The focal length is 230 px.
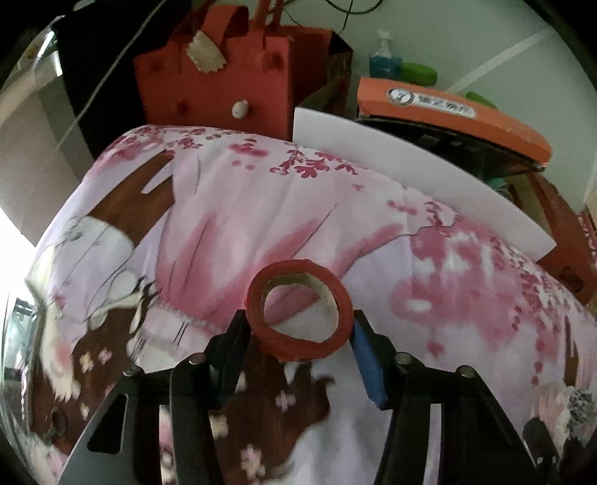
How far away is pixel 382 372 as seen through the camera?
6.7 centimetres

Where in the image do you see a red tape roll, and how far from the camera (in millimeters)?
[299, 345], 101 millimeters

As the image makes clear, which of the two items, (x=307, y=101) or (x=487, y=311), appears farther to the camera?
(x=307, y=101)

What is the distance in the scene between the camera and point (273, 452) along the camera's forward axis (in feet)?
0.306

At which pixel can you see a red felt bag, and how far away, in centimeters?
[224,86], 22.9 centimeters

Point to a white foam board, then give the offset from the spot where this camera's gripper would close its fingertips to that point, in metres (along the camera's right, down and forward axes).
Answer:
[410,175], offset (0.125, -0.124, 0.088)

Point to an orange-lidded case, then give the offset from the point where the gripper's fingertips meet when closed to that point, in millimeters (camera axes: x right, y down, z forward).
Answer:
[448,112], offset (144, -172, 20)

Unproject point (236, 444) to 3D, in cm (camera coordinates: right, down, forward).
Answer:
(-3.5, 10.6, 9.3)

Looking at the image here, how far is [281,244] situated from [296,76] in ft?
0.639

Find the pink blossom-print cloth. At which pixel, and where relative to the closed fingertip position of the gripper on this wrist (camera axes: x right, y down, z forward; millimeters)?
(261, 209), offset (-28, -72, 46)

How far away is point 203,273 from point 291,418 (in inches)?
4.22

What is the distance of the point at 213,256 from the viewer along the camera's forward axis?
15.2cm

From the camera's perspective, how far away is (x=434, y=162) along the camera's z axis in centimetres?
19.7

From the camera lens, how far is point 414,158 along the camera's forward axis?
0.670ft

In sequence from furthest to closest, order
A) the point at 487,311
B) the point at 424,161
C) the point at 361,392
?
1. the point at 424,161
2. the point at 487,311
3. the point at 361,392

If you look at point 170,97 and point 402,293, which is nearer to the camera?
point 402,293

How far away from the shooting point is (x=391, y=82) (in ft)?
0.555

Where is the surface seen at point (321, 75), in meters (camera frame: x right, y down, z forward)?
(0.034, -0.256, 0.247)

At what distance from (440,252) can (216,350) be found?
0.606ft

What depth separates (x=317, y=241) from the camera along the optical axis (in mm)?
166

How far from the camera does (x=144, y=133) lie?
0.223m

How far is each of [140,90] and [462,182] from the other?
48.5cm
